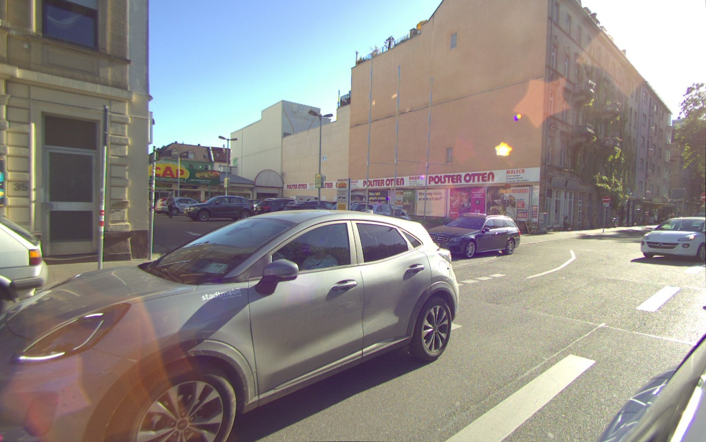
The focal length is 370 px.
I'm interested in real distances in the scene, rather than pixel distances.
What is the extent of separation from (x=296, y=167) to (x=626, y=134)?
43498 mm

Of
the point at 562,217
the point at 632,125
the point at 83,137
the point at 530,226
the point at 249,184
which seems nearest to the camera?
the point at 83,137

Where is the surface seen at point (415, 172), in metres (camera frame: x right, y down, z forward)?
(6.81, -4.27, 36.98)

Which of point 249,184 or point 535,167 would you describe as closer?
point 535,167

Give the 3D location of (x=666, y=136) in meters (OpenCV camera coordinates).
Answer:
(48.75, -11.84, 55.91)

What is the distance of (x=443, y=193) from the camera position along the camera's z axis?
33.8m

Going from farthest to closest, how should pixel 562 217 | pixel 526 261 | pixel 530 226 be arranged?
1. pixel 562 217
2. pixel 530 226
3. pixel 526 261

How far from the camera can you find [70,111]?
27.8 ft

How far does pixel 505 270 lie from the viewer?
9.79 m

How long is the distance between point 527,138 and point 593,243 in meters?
11.5

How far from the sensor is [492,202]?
29.7 m

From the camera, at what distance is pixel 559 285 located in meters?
7.73

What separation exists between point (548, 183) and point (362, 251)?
1097 inches

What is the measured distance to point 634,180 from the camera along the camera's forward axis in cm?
4414

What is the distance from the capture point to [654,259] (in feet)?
39.4

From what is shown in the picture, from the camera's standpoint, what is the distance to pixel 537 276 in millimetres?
8884

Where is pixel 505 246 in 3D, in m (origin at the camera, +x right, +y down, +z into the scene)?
(6.14, 1.11, 14.26)

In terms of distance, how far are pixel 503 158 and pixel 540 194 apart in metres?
4.14

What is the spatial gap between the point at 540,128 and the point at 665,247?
16014 millimetres

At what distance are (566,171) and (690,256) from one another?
18189 millimetres

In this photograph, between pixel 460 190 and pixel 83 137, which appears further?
pixel 460 190

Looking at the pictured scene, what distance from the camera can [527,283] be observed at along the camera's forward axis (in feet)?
26.5
